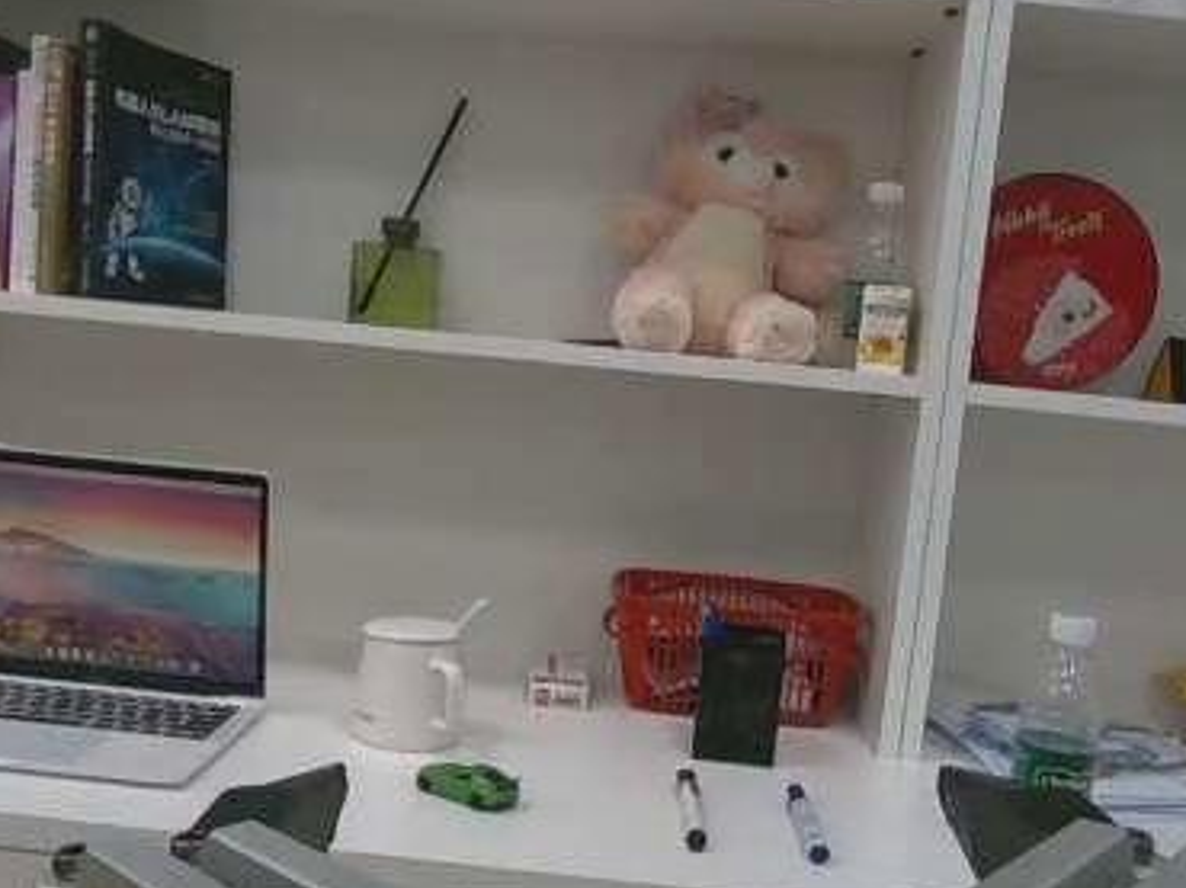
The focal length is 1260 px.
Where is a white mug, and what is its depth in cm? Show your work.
Location: (408, 684)
Edge pixels: (406, 750), (424, 620)
Apparent size = √((424 - 406)² + (750 - 620)²) = 131 px
Physical size ≈ 10.7 cm
Distance = focal length × physical size / apparent size = 1260 × 10.7 / 131 = 102.9 cm
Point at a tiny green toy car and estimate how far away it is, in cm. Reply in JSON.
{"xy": [469, 783], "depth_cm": 91.6}
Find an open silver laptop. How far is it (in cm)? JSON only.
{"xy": [84, 607], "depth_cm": 107.9}
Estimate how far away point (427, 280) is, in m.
1.307
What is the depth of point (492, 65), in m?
1.320
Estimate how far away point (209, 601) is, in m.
1.072
